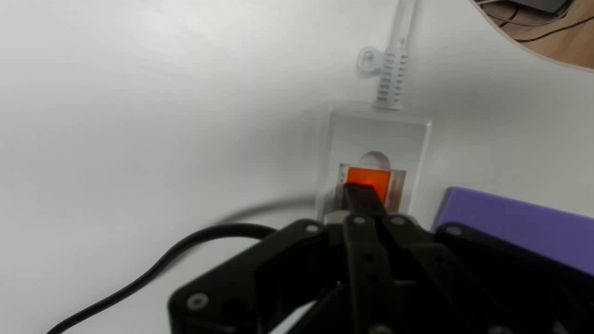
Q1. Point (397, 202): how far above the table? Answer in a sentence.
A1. Its height is 0.038 m.

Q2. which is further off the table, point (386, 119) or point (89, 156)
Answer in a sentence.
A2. Point (386, 119) is higher.

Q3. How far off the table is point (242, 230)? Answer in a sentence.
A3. It's 0.052 m up.

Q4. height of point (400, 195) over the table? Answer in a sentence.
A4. It's 0.038 m up.

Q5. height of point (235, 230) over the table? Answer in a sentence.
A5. Its height is 0.050 m.

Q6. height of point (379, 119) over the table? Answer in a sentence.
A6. It's 0.037 m up.

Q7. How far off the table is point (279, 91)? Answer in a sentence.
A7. It's 0.000 m up.

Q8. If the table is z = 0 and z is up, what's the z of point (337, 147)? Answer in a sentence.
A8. It's 0.037 m up.

